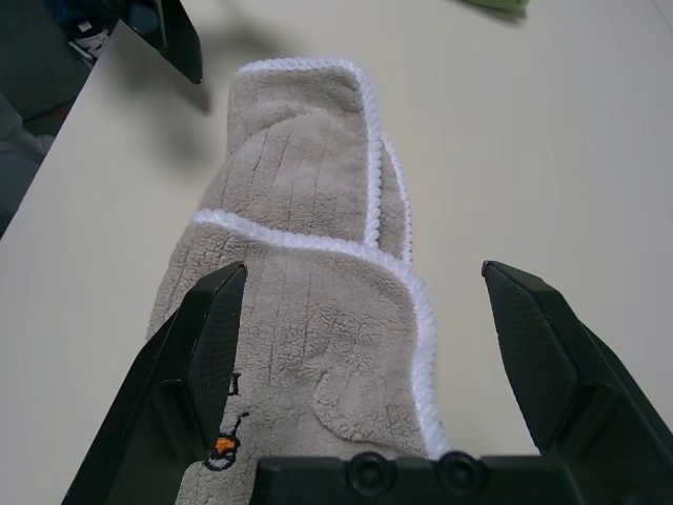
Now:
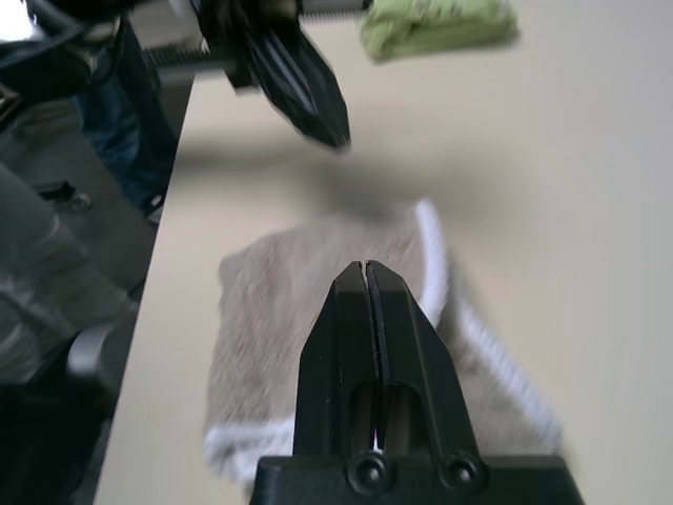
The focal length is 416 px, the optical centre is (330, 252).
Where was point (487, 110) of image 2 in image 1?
[468, 49]
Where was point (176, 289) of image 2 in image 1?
[85, 116]
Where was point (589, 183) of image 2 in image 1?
[529, 153]
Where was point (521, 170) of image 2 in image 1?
[476, 119]
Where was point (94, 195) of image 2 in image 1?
out of view
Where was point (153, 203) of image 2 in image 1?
[80, 28]
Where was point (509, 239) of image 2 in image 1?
[442, 178]
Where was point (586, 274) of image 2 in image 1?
[495, 231]
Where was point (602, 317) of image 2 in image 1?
hidden
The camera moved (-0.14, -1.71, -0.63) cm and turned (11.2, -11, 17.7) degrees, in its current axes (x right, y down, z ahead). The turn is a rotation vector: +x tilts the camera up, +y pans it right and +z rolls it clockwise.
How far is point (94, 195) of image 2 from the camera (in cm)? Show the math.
Match in image 1: out of view, so can't triangulate
Depth by eye ≈ 165.2 cm
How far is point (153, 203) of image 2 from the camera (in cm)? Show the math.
Match in image 1: (80, 28)
Lens distortion: small
Without the rotation = (80, 28) rotated by (-11.2, 11, -17.7) degrees = (154, 199)
Parallax in y = 199 − 203 = -4 px, too small to triangulate
Depth by eye ≈ 150.1 cm
